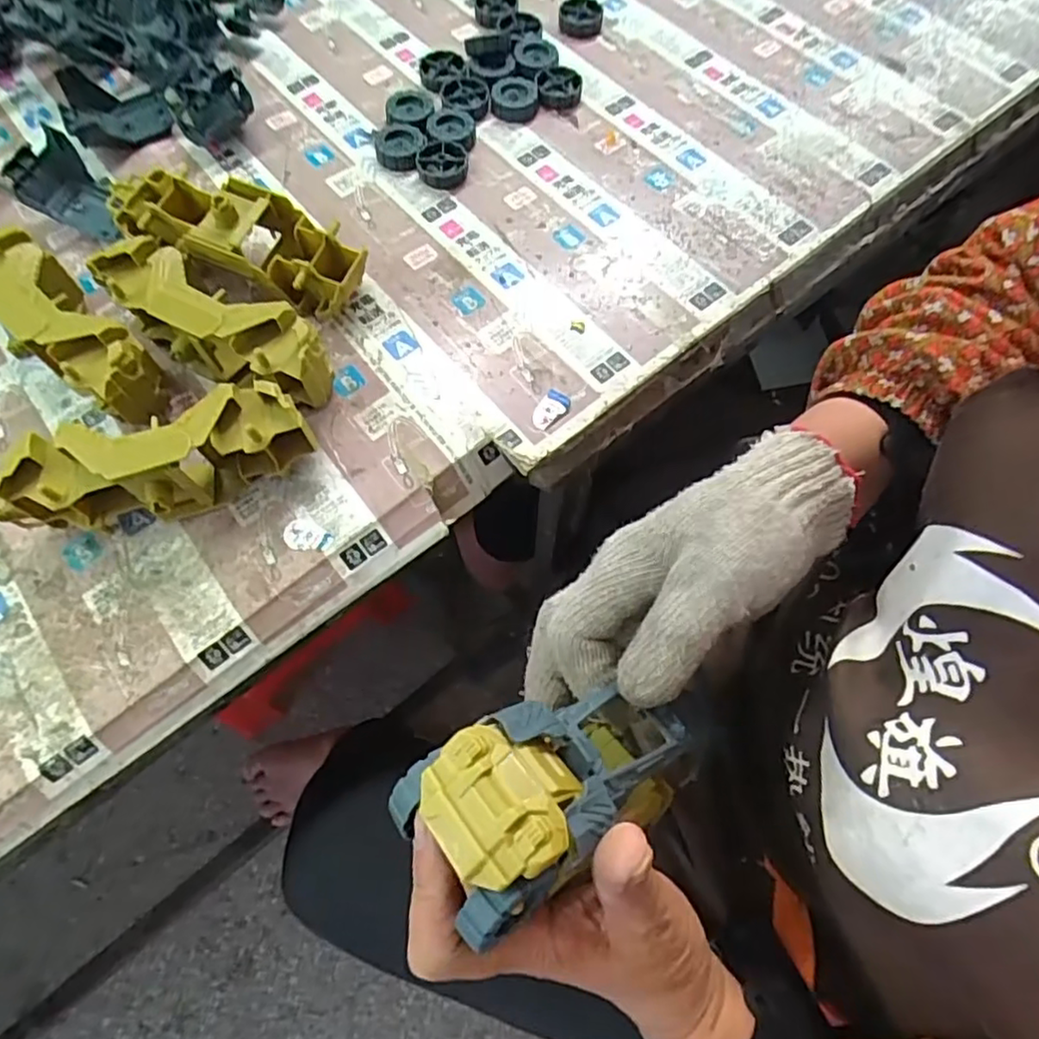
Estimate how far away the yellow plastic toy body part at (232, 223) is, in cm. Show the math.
Endpoints: (113, 183), (357, 292)
Real size ≈ 18.0 cm
Size in the image = √((357 − 113)² + (292 − 183)²) = 267 px
Focal length ≈ 640 px
Distance = focal length × real size / size in the image = 640 × 18.0 / 267 = 43.1 cm
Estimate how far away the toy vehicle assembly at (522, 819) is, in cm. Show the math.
Endpoints: (455, 919), (692, 737)
Real size ≈ 12.2 cm
Size in the image = √((692 − 455)² + (919 − 737)²) = 299 px
Distance = focal length × real size / size in the image = 640 × 12.2 / 299 = 26.1 cm
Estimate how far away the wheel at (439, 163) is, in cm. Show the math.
Endpoints: (415, 166), (468, 166)
Real size ≈ 4.1 cm
Size in the image = 468 − 415 = 53 px
Distance = focal length × real size / size in the image = 640 × 4.1 / 53 = 49.5 cm
